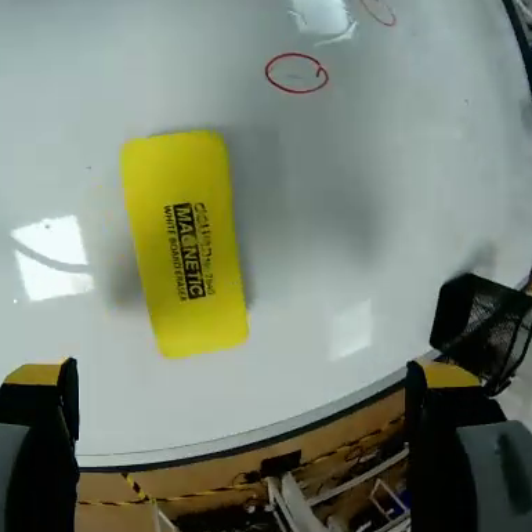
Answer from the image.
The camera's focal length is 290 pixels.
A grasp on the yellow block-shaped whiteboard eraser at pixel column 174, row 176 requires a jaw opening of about 46 millimetres.
